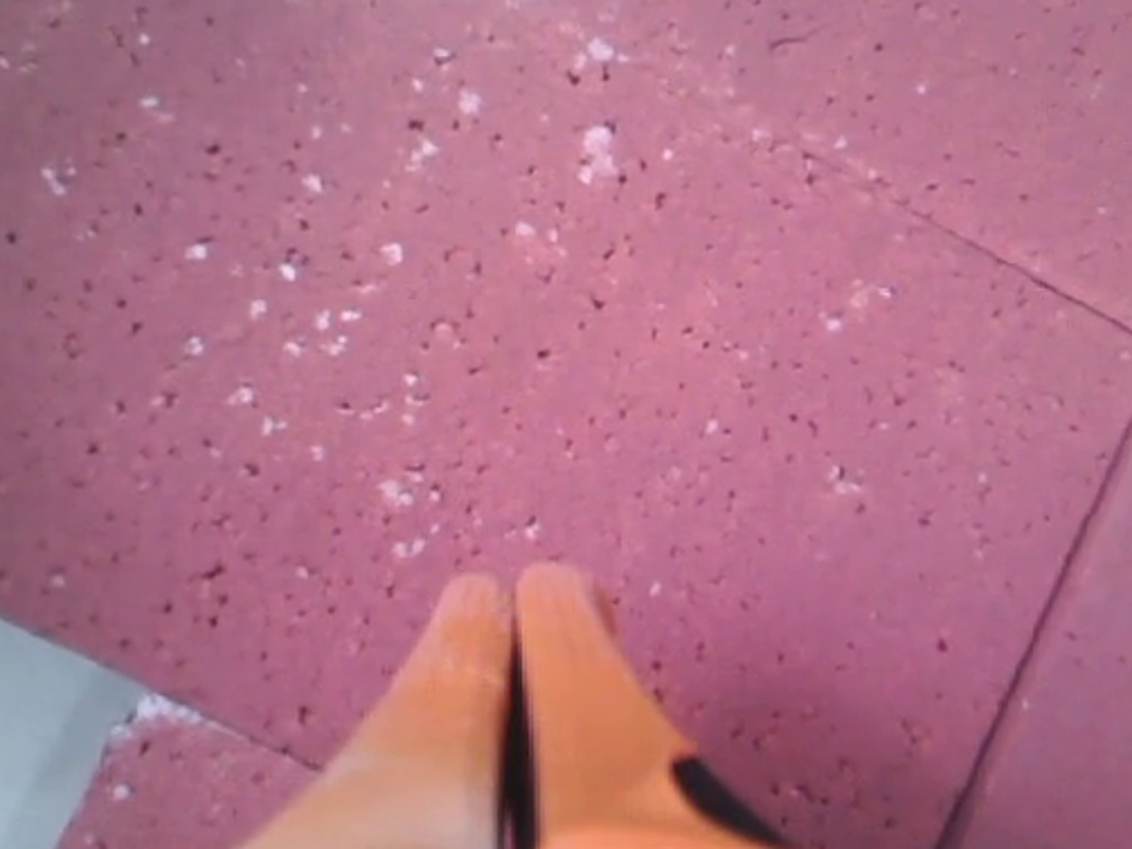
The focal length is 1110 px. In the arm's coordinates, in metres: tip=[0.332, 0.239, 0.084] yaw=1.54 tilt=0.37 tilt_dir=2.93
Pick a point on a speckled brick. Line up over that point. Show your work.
Speckled brick: pixel (1106, 836)
Going straight down, the gripper lands at: (493, 574)
Offset right in the image ~ 0.098 m
Offset up in the image ~ -0.041 m
Image right, in the arm's axes = (cos(yaw), sin(yaw)) = (cos(1.54), sin(1.54)) = (0.031, 1.000)
Image up, in the arm's axes = (-sin(yaw), cos(yaw)) = (-1.000, 0.031)
Move = offset right * image right + offset up * image up = 0.098 * (0.031, 1.000) + (-0.041) * (-1.000, 0.031) = (0.044, 0.097) m
Goal = tip + move = (0.332, 0.239) + (0.044, 0.097) = (0.376, 0.336) m
Distance to move = sqrt(0.044**2 + 0.097**2) = 0.107 m
Lined up before the move (within 0.02 m)? 0.107 >= 0.02, so no
